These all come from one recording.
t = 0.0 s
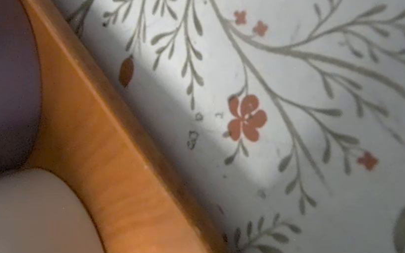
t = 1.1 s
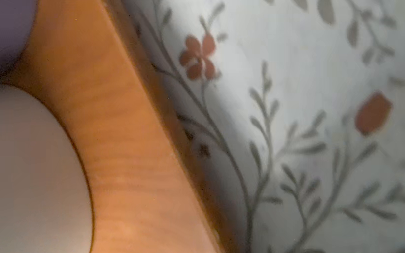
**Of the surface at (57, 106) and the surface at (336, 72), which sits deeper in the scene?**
The surface at (57, 106), it's more distant.

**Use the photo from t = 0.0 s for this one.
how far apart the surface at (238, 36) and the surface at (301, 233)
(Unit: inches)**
Close to 2.0 in.

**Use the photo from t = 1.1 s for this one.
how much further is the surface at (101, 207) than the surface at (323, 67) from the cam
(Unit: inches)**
About 1.7 in further away.

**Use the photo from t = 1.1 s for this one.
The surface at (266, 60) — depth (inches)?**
About 3.3 in.

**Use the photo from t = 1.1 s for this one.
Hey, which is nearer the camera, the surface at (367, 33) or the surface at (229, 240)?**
Pretty sure it's the surface at (367, 33).

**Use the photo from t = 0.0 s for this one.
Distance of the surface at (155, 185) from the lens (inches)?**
Close to 4.3 in.

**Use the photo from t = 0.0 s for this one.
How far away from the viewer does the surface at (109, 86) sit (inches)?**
4.4 in, roughly.

